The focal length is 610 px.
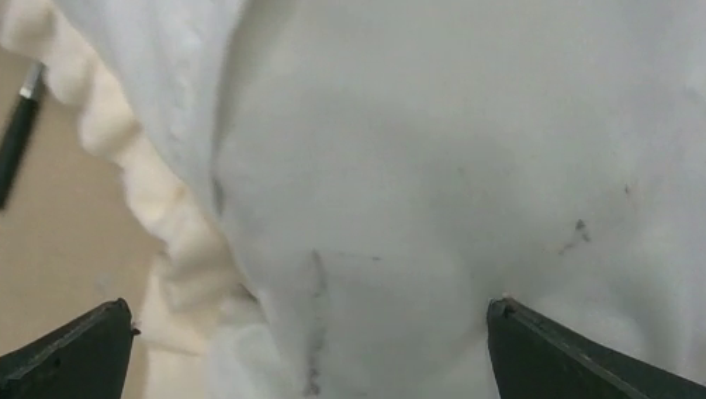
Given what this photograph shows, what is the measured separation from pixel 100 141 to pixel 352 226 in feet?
0.531

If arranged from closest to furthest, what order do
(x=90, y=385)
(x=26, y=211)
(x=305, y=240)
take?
(x=90, y=385) → (x=305, y=240) → (x=26, y=211)

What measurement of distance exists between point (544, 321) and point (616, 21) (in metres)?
0.065

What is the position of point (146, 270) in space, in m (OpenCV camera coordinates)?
(-0.122, 0.042, 0.354)

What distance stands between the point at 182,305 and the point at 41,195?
0.614ft

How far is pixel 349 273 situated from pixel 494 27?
0.072 meters

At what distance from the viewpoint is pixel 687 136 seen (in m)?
0.129

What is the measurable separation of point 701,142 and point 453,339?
0.234 ft

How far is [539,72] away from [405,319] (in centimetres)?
6.9

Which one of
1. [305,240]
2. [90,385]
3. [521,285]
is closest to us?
[90,385]

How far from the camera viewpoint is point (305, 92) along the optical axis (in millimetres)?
171

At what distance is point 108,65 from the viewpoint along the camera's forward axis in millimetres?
247

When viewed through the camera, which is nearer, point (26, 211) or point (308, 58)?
point (308, 58)

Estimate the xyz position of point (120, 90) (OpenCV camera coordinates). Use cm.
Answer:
(-10.3, -4.8, 26.5)

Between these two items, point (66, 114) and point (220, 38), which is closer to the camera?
point (220, 38)

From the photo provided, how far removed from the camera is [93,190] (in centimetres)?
37.8

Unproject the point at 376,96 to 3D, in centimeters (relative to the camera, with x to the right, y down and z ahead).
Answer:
(0.6, -2.7, 16.2)

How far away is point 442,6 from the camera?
154 millimetres

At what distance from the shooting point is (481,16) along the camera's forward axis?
0.489ft

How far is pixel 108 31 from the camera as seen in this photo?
0.767 feet

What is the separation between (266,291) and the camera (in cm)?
18.1

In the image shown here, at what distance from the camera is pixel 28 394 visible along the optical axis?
0.092m

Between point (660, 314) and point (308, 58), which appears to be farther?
point (308, 58)
